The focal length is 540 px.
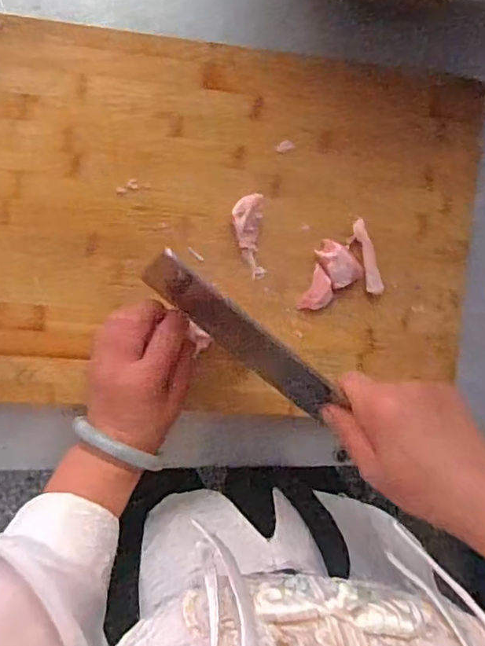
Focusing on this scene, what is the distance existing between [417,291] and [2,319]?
35.6 cm

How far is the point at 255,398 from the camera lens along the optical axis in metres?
0.478

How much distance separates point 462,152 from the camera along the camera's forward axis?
486mm

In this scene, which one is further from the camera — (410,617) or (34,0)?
(34,0)

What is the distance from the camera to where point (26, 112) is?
1.306 feet

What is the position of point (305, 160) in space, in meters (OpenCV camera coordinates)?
(0.053, -0.145, 0.458)

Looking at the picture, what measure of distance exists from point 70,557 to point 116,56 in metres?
0.367

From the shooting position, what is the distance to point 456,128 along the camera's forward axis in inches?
18.95

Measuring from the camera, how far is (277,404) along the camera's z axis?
1.580ft

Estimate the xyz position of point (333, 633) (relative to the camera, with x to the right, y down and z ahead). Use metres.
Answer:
(0.036, 0.126, 0.246)

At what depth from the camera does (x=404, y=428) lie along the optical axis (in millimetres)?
329

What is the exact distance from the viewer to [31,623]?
0.331m

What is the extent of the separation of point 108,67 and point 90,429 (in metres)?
0.285

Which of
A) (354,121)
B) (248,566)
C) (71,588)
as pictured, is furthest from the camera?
(354,121)

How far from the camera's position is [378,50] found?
45.8 cm

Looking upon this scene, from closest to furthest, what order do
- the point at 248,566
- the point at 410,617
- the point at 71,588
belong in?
the point at 410,617 → the point at 71,588 → the point at 248,566

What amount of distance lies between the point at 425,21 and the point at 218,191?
0.235 metres

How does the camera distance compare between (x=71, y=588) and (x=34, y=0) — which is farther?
(x=34, y=0)

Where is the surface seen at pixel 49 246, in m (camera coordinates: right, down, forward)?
(-0.160, -0.067, 0.425)

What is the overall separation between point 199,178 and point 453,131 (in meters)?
0.236

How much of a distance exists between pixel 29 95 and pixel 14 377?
227 mm

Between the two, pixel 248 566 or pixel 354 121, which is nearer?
pixel 248 566

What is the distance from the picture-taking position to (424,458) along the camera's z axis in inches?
12.78
